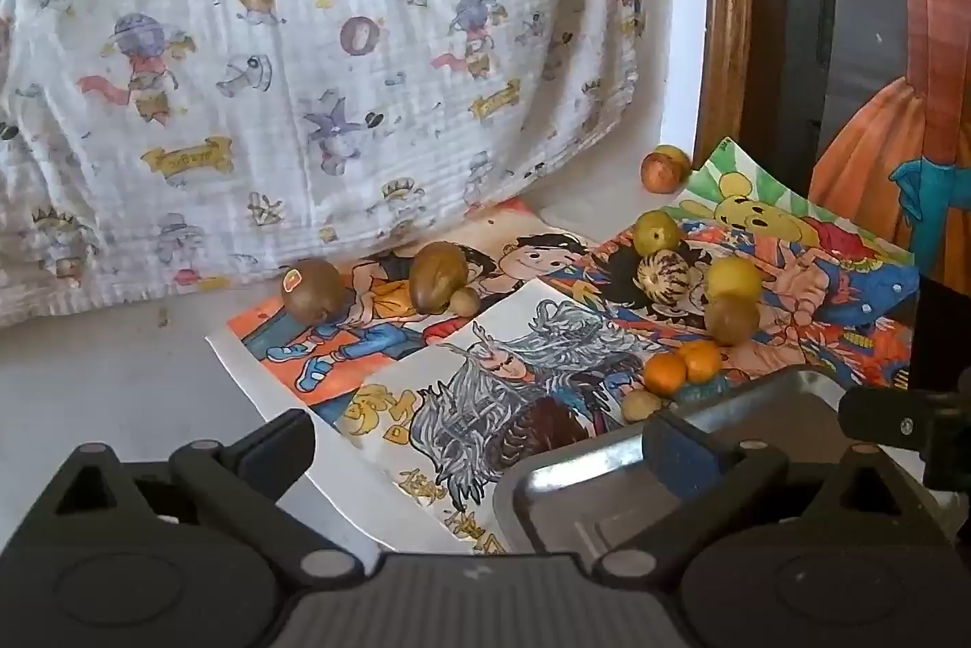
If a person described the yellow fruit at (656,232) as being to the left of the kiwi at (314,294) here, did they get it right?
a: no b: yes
a
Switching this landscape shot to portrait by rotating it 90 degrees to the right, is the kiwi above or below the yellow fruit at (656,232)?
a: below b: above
b
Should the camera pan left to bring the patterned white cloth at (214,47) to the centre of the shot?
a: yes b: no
a
